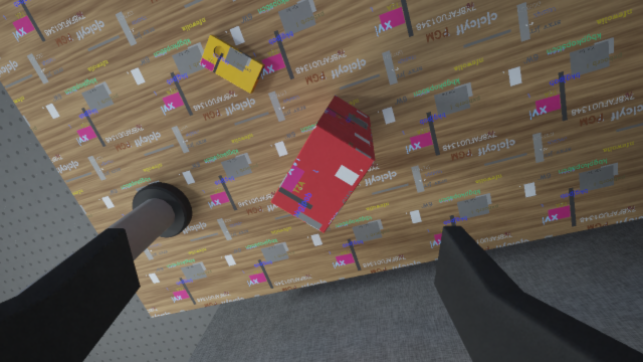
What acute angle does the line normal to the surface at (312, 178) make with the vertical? around 0 deg
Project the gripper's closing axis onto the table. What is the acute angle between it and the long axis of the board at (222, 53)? around 29 deg
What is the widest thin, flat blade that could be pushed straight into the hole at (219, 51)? around 0.6 inches
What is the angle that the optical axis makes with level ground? around 67 deg
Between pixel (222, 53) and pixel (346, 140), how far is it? around 9.9 inches
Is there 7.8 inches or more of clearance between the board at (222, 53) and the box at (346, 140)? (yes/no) no
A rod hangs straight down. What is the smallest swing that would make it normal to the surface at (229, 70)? around 0 deg
